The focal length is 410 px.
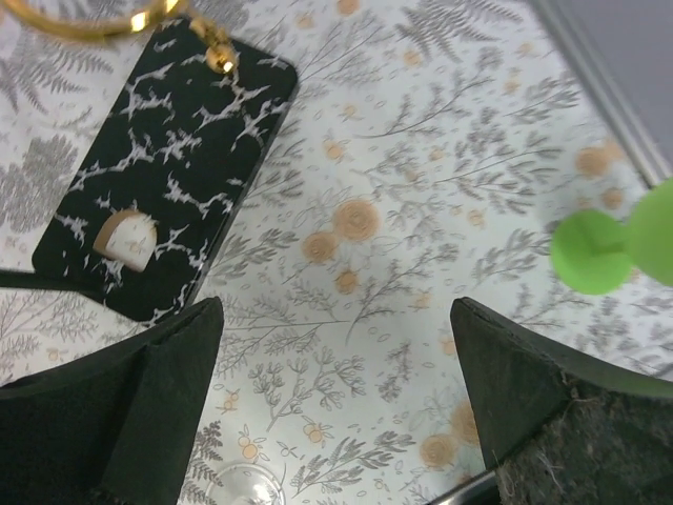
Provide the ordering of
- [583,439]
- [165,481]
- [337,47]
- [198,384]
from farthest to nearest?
[337,47] → [198,384] → [165,481] → [583,439]

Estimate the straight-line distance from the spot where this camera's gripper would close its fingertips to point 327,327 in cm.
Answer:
21.6

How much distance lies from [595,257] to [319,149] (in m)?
0.266

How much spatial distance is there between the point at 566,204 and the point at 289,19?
311 millimetres

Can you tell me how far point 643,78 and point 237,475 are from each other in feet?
1.693

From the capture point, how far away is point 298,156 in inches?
14.84

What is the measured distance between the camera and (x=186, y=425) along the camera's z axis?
11.5 cm

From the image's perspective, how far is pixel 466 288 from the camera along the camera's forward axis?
1.192ft

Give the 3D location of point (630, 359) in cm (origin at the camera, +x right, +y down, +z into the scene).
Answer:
(25.4, 8.9, 35.6)

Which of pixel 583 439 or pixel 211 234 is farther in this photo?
pixel 211 234

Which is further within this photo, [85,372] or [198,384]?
[198,384]

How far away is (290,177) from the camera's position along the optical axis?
0.375 metres

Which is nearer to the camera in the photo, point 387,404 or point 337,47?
point 387,404

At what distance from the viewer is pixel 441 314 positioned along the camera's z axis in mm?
361

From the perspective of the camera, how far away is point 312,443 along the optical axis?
351 mm

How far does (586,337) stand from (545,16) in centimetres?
30.3

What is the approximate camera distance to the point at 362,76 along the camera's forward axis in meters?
0.384

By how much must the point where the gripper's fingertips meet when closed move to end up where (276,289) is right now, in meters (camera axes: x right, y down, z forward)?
(-0.056, 0.010, 0.215)

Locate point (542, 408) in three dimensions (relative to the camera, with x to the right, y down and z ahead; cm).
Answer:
(4.2, 3.1, 8.4)

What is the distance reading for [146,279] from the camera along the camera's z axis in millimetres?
347

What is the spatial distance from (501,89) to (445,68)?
56 millimetres

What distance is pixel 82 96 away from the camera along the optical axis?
1.261 ft

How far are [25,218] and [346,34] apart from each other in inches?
13.51

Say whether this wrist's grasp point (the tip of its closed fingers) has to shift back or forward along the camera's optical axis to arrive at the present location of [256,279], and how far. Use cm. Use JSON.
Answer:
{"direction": "forward", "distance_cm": 21.6}

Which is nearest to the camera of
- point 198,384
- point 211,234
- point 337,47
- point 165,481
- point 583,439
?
point 583,439

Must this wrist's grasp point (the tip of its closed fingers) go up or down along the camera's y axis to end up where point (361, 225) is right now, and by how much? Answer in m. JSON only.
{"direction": "up", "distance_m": 0.047}

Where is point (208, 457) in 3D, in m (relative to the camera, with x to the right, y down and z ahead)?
(-0.113, 0.171, 0.350)
